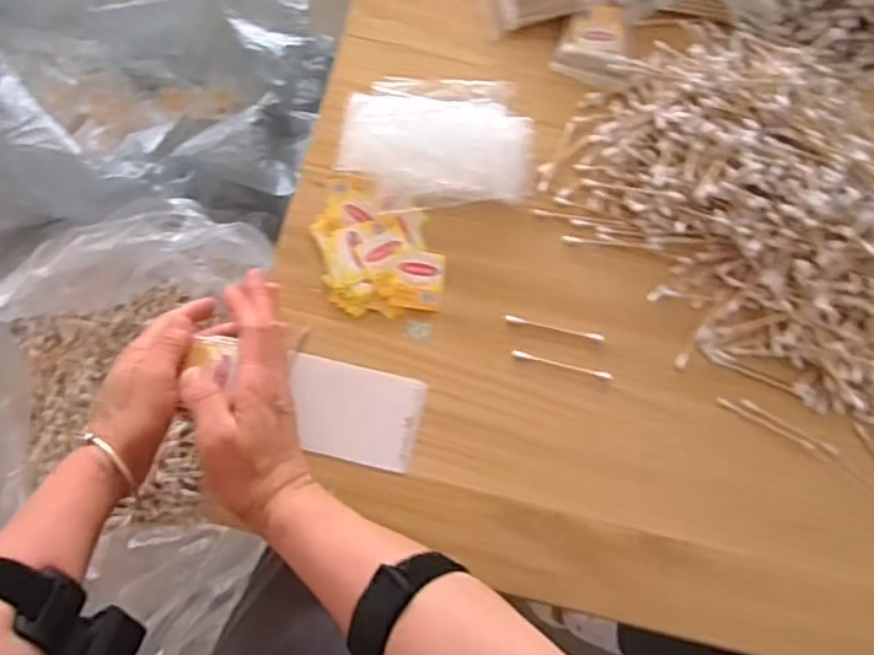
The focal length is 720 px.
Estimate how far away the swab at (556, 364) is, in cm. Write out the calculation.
Edge pixels: (511, 354), (613, 378)
Actual span ≈ 7.1 cm
Span in the image = √((613 - 511)² + (378 - 354)²) = 105 px
Depth = focal length × actual span / span in the image = 720 × 7.1 / 105 = 48.7 cm
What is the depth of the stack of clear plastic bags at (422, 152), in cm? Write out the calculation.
Edge pixels: (338, 142), (534, 146)
Actual span ≈ 14.5 cm
Span in the image = √((534 - 338)² + (146 - 142)²) = 196 px
Depth = focal length × actual span / span in the image = 720 × 14.5 / 196 = 53.3 cm
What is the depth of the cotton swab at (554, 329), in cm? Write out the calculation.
Edge pixels: (504, 319), (605, 340)
Actual span ≈ 7.1 cm
Span in the image = √((605 - 504)² + (340 - 319)²) = 103 px
Depth = focal length × actual span / span in the image = 720 × 7.1 / 103 = 49.6 cm
